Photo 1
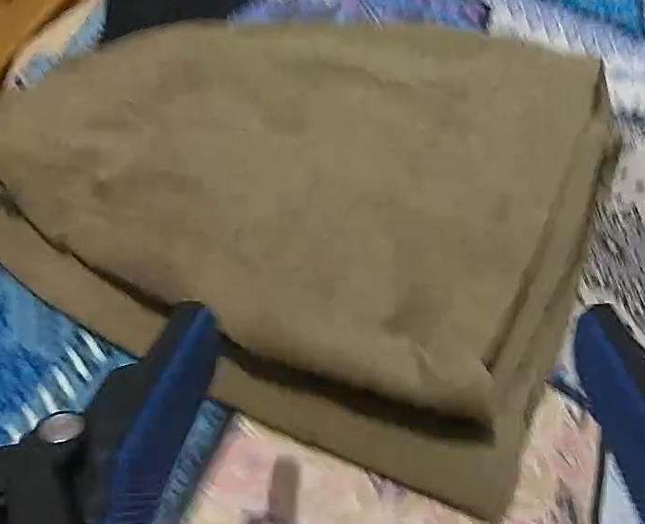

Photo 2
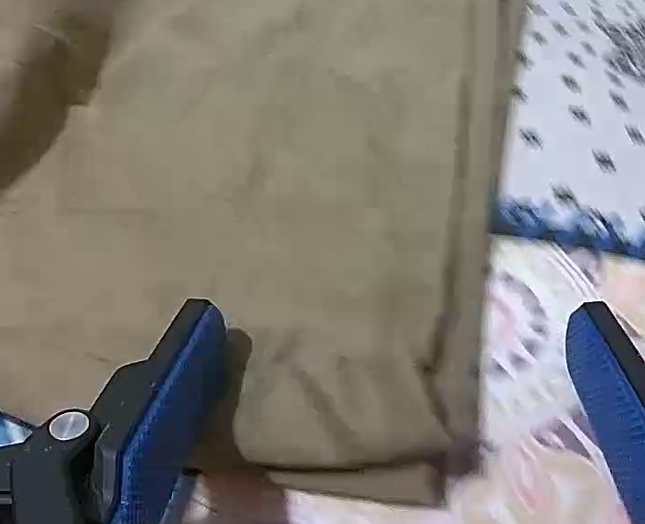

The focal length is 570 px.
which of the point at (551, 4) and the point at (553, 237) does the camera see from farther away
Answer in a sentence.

Comparing how far the point at (551, 4) and the point at (553, 237) are from the camera, the farther is the point at (551, 4).

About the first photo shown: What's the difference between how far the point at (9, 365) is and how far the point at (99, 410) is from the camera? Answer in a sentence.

Along the optical axis, the point at (9, 365) is offset behind the point at (99, 410) by 11.9 centimetres.

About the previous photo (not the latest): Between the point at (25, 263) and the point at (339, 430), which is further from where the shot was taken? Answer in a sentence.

Of the point at (339, 430) and the point at (25, 263), the more remote from the camera is the point at (25, 263).

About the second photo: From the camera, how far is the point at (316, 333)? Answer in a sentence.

Relative to the camera, the point at (316, 333) sits at a depth of 12.7 centimetres.

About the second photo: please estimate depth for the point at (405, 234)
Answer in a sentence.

The distance between the lens and the point at (405, 234) is 13.7 centimetres.

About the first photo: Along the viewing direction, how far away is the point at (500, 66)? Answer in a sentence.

The distance from the camera to the point at (500, 66) is 33.5 centimetres.

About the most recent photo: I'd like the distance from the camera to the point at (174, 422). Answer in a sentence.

The point at (174, 422) sits 9.2 centimetres from the camera.

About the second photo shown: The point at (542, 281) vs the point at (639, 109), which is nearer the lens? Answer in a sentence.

The nearer to the camera, of the point at (542, 281) and the point at (639, 109), is the point at (542, 281).

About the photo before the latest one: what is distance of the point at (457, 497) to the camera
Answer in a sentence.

Along the camera's viewing axis, the point at (457, 497) is 16.0 centimetres out.

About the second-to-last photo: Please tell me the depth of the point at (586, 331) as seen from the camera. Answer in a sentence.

The range from the camera to the point at (586, 331) is 10.0 centimetres.

